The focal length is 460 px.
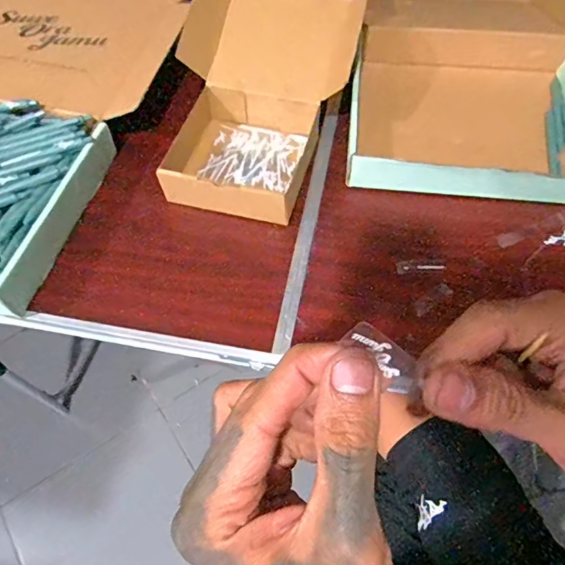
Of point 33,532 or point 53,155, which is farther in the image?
point 33,532

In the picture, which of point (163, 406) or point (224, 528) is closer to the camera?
point (224, 528)

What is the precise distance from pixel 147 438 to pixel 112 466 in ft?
0.336

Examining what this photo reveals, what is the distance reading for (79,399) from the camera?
1.122 m

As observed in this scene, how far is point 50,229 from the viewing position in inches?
20.51

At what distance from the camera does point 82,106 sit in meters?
0.588

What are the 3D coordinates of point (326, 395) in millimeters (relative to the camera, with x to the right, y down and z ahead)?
(15, 40, 157)

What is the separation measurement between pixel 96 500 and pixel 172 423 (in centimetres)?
24.4

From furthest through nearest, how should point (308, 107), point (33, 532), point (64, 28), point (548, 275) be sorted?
1. point (33, 532)
2. point (64, 28)
3. point (308, 107)
4. point (548, 275)

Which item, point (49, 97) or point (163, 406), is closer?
point (49, 97)

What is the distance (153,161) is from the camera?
0.580m

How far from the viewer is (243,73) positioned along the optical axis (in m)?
0.604

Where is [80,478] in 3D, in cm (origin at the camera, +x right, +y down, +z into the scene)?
(-47.8, 46.6, 106.7)

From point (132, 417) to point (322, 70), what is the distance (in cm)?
89.9

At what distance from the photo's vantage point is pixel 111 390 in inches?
44.48

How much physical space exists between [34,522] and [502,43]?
50.01 inches

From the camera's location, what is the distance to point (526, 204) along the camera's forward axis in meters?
0.557

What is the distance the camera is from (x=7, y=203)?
1.689ft

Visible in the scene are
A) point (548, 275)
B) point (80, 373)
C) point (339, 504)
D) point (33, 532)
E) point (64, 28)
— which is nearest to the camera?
point (339, 504)

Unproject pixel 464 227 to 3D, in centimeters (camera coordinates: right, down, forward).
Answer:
(21.6, -6.4, 54.8)

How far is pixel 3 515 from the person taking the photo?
39.05 inches

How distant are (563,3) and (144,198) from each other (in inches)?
31.88

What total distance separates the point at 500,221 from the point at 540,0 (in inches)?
21.97
